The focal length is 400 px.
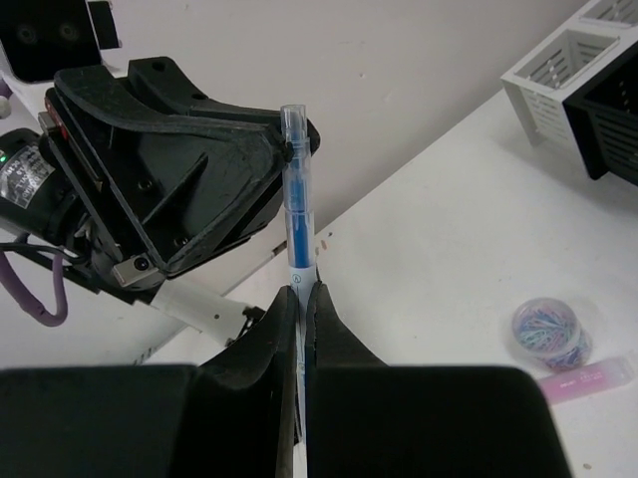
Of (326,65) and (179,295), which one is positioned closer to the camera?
(179,295)

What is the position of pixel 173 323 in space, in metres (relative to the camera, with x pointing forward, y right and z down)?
(0.961, -0.360, 0.200)

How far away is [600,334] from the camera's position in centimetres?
38.0

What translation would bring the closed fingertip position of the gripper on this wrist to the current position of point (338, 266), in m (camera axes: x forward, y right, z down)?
(0.547, 0.036, 0.024)

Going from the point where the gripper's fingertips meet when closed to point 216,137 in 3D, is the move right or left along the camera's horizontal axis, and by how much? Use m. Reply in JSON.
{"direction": "left", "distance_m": 0.030}

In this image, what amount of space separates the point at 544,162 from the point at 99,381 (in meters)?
0.61

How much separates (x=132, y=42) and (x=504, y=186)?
59.1 cm

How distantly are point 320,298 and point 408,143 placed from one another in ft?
2.25

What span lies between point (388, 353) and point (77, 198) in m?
0.42

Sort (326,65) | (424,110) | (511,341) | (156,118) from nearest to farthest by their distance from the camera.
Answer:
(156,118)
(511,341)
(326,65)
(424,110)

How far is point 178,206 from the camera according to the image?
15.9cm

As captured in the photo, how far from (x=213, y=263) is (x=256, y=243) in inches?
4.22

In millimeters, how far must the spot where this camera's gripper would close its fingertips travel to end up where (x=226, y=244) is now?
43

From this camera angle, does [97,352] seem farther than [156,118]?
Yes

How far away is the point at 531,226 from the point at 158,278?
1.526 feet

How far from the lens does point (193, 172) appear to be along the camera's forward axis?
0.14 metres

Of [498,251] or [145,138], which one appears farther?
[498,251]

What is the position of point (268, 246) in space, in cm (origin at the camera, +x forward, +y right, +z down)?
(85.6, -11.3, 1.1)

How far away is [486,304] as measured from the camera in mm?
475

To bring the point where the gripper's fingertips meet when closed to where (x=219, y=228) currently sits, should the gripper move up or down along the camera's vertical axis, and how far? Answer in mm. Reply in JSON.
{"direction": "up", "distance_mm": 24}

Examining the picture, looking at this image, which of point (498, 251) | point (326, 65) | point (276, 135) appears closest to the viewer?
point (276, 135)

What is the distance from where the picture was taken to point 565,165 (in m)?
0.51

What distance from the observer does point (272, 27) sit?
1.981ft

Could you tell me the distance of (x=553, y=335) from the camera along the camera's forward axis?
1.202ft

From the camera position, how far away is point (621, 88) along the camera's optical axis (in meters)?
0.40

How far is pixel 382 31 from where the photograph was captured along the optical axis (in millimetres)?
630

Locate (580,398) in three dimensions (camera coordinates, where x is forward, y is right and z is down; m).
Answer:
(0.362, 0.242, 0.146)
